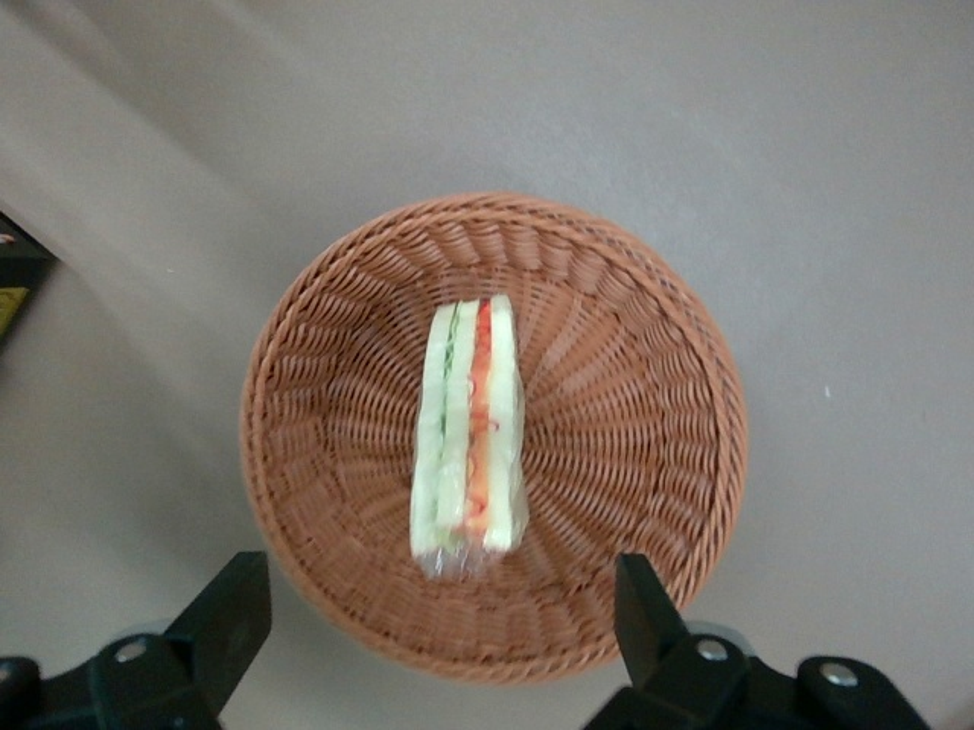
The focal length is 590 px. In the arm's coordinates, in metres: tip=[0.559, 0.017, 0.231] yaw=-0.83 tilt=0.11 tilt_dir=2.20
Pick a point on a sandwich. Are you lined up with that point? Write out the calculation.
Sandwich: at (469, 447)
Where the gripper would land: (492, 439)
Error right in the picture ≈ -0.012 m
Error up in the picture ≈ -0.004 m
Picture right, in the arm's axes = (cos(yaw), sin(yaw)) = (cos(-0.83), sin(-0.83)) = (0.675, -0.738)
Picture up, in the arm's axes = (-sin(yaw), cos(yaw)) = (0.738, 0.675)
Move = error right * picture right + error up * picture up = -0.012 * (0.675, -0.738) + (-0.004) * (0.738, 0.675) = (-0.011, 0.006) m
Goal = tip + move = (0.559, 0.017) + (-0.011, 0.006) = (0.548, 0.023) m
Distance to move = sqrt((-0.011)^2 + 0.006^2) = 0.013 m
Lined up (within 0.02 m)? 0.013 < 0.02, so yes
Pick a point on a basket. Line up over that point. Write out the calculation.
Basket: at (639, 412)
Where the gripper would land: (492, 439)
Error right in the picture ≈ 0.083 m
Error up in the picture ≈ -0.005 m (as if seen from straight overhead; perspective puts the point's pixel above the landing spot)
Picture right, in the arm's axes = (cos(yaw), sin(yaw)) = (cos(-0.83), sin(-0.83)) = (0.675, -0.738)
Picture up, in the arm's axes = (-sin(yaw), cos(yaw)) = (0.738, 0.675)
Move = error right * picture right + error up * picture up = 0.083 * (0.675, -0.738) + (-0.005) * (0.738, 0.675) = (0.052, -0.065) m
Goal = tip + move = (0.559, 0.017) + (0.052, -0.065) = (0.611, -0.048) m
Distance to move = sqrt(0.052^2 + (-0.065)^2) = 0.083 m
Already lined up (within 0.02 m)? 0.083 >= 0.02, so no
